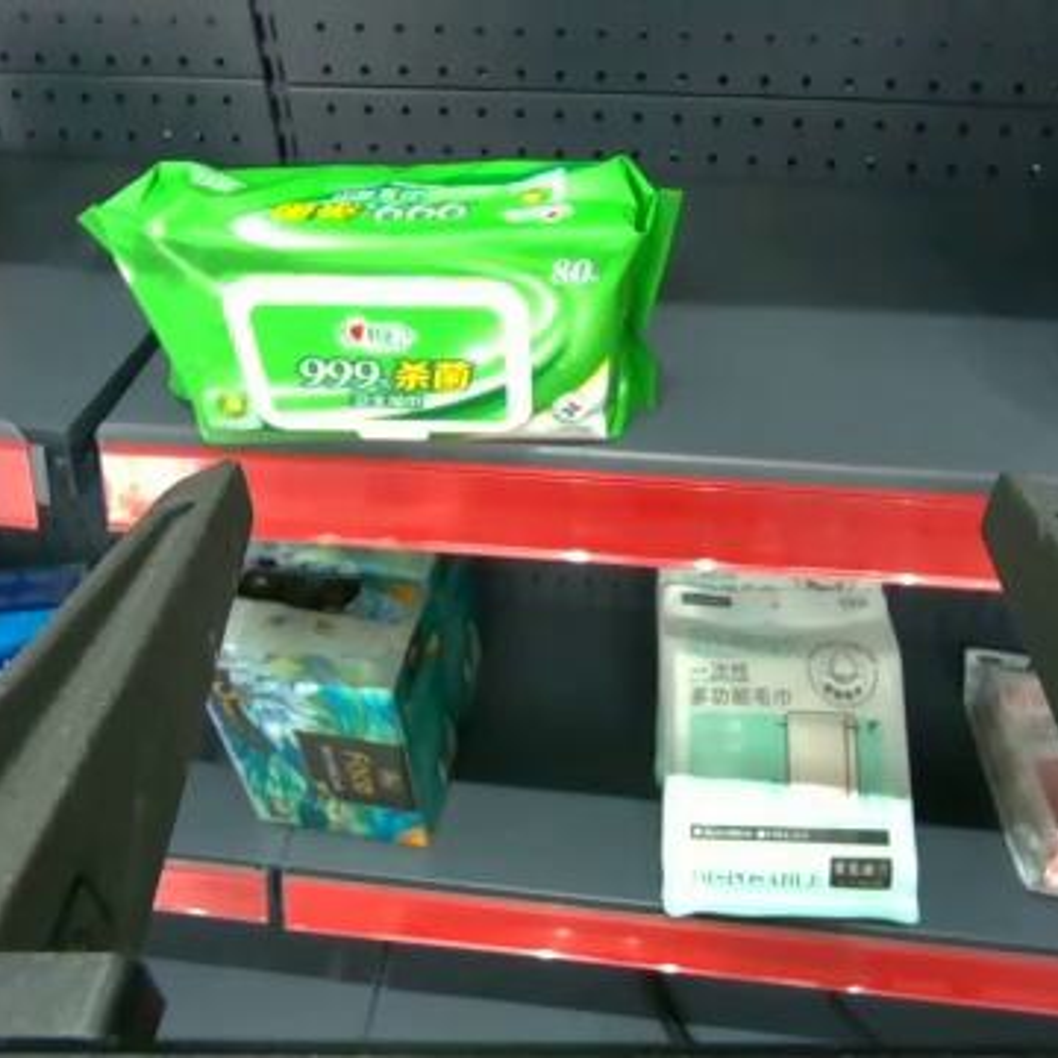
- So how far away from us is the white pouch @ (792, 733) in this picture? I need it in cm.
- 67.8 centimeters
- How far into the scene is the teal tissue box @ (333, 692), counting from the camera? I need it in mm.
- 568 millimeters
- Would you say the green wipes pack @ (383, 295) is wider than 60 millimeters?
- Yep
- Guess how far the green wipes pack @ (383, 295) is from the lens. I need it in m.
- 0.347 meters
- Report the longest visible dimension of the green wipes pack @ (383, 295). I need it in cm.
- 19.5 centimeters
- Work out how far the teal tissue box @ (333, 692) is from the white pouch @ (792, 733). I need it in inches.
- 12.5 inches
